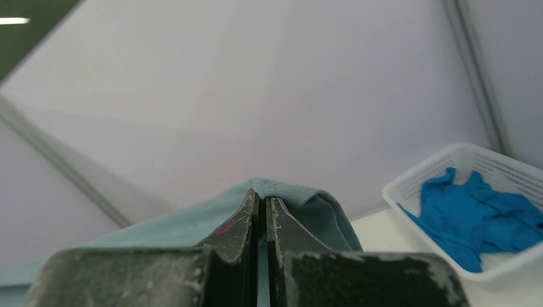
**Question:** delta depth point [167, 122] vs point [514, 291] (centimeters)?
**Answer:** 32.2 cm.

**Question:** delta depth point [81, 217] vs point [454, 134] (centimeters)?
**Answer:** 19.5 cm.

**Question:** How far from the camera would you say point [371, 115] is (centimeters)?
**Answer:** 73.9 cm.

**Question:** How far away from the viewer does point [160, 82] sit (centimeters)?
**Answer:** 76.8 cm.

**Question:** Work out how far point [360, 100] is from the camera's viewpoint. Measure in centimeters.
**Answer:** 72.3 cm.

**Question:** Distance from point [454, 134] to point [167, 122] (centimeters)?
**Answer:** 81.0 cm.

